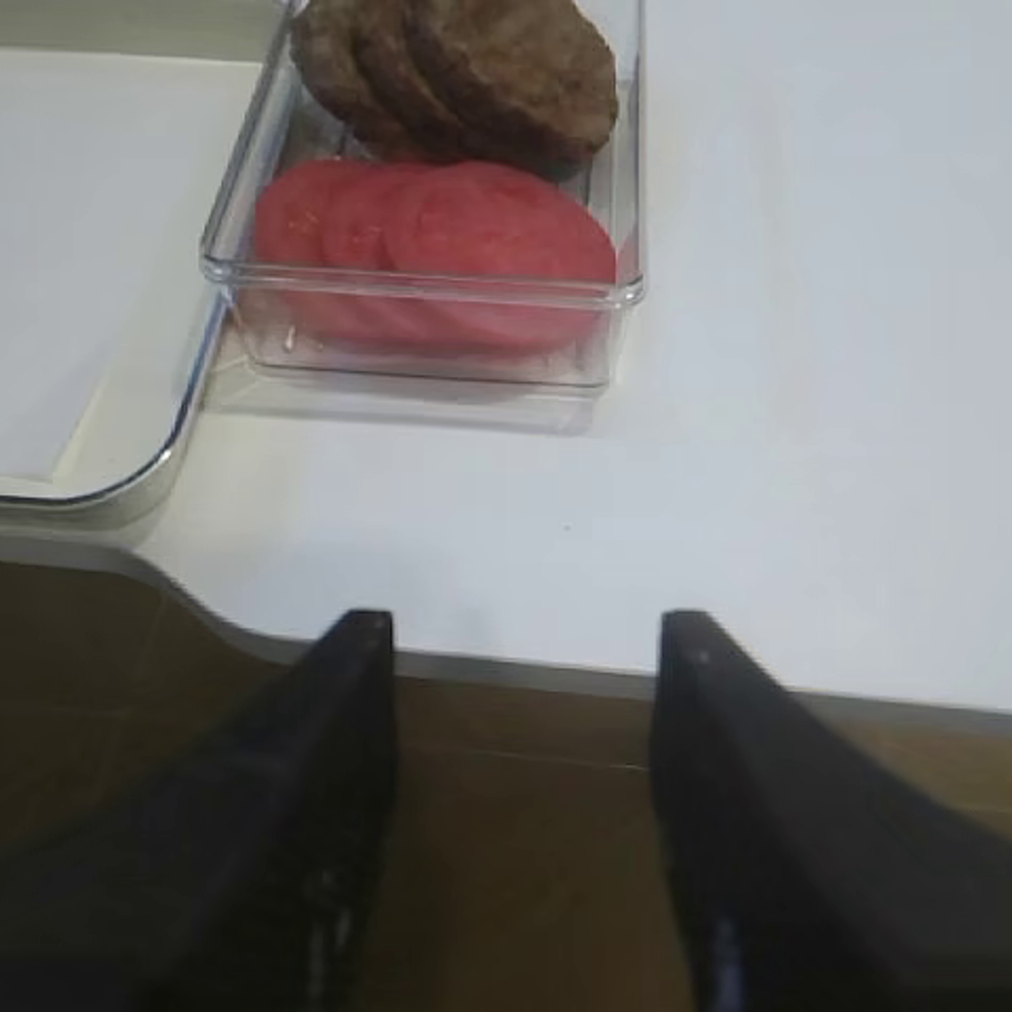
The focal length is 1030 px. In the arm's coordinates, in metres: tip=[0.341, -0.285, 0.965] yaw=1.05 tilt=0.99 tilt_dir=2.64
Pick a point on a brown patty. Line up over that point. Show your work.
Brown patty: pixel (521, 68)
Spot straight below the gripper: (542, 933)
Offset right in the picture: about -0.005 m
Offset up in the picture: about 0.264 m
Picture right, in the arm's axes = (cos(yaw), sin(yaw)) = (cos(1.05), sin(1.05)) = (0.498, 0.867)
Picture up, in the arm's axes = (-sin(yaw), cos(yaw)) = (-0.867, 0.498)
Move = offset right * picture right + offset up * picture up = -0.005 * (0.498, 0.867) + 0.264 * (-0.867, 0.498) = (-0.231, 0.127) m
New position = tip + move = (0.341, -0.285) + (-0.231, 0.127) = (0.110, -0.158) m
Length of the move = sqrt((-0.231)^2 + 0.127^2) = 0.264 m
Already lined up (within 0.02 m)? 0.264 >= 0.02, so no
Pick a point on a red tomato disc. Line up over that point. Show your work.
Red tomato disc: pixel (475, 220)
Spot straight below the gripper: (542, 933)
Offset right in the picture: about -0.020 m
Offset up in the picture: about 0.210 m
Picture right, in the arm's axes = (cos(yaw), sin(yaw)) = (cos(1.05), sin(1.05)) = (0.498, 0.867)
Picture up, in the arm's axes = (-sin(yaw), cos(yaw)) = (-0.867, 0.498)
Move = offset right * picture right + offset up * picture up = -0.020 * (0.498, 0.867) + 0.210 * (-0.867, 0.498) = (-0.192, 0.087) m
New position = tip + move = (0.341, -0.285) + (-0.192, 0.087) = (0.149, -0.198) m
Length of the move = sqrt((-0.192)^2 + 0.087^2) = 0.211 m
Already lined up (within 0.02 m)? 0.211 >= 0.02, so no
